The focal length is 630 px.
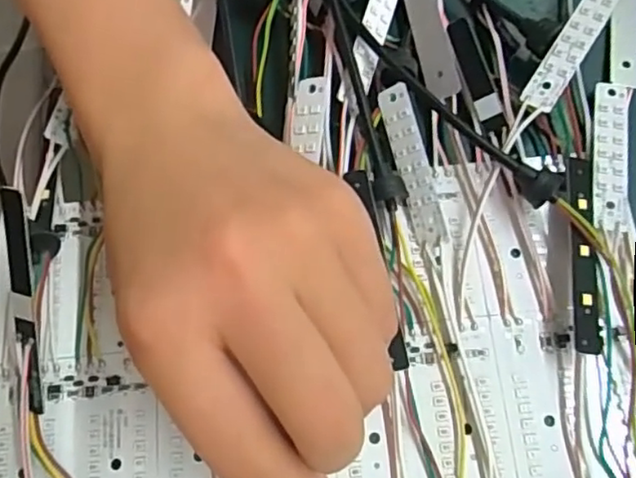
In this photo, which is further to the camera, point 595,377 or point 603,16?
point 603,16

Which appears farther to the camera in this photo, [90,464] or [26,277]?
[90,464]

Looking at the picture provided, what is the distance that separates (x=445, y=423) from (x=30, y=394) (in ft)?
0.43

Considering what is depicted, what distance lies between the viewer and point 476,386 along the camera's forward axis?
0.21 meters

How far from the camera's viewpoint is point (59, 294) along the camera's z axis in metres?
0.22

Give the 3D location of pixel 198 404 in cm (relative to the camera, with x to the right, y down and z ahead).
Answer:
(-2.8, 3.9, 14.9)

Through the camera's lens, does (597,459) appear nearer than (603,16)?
Yes

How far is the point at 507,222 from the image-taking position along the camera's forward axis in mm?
226

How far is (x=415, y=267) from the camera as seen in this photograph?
0.22 meters

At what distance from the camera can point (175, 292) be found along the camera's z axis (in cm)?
14.3

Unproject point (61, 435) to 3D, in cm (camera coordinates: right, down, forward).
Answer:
(-8.5, 6.5, 20.9)

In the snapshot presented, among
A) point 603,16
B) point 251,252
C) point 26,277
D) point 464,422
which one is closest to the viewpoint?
point 251,252

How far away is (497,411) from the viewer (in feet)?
0.68

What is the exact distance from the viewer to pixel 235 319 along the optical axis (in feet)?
0.47

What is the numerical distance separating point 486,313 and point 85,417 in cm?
14.0

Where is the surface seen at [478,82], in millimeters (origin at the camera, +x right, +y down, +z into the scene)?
(60, -58, 233)

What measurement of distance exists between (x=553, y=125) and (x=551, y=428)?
4.25 inches

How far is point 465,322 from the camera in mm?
215

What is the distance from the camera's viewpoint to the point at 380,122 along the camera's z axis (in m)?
0.23

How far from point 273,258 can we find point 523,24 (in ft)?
0.50

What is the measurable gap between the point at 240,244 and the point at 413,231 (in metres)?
0.10

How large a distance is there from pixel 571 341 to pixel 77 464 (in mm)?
169

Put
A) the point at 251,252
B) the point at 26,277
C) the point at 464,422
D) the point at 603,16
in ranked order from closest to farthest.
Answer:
the point at 251,252 → the point at 26,277 → the point at 464,422 → the point at 603,16
